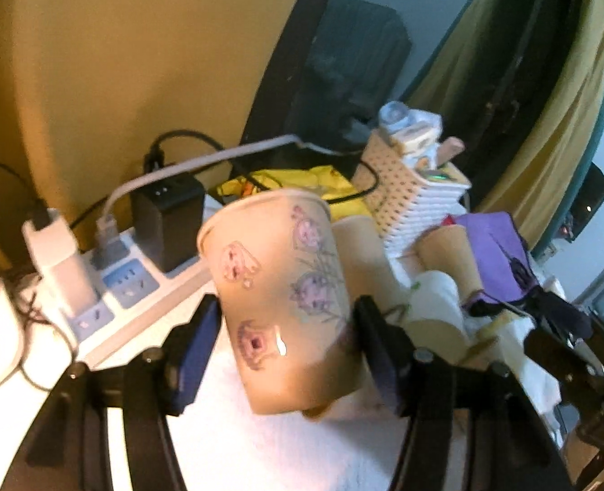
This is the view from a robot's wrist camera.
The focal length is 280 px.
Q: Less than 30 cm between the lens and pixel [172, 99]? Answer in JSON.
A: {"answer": true}
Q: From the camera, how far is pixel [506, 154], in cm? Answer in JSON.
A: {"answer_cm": 70.3}
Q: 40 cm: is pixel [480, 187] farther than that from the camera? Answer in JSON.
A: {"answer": true}
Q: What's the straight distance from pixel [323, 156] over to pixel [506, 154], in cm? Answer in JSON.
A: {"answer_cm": 77.7}
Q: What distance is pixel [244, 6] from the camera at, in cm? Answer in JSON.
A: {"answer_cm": 11.6}
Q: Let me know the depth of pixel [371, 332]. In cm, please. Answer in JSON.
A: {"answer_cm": 9.5}
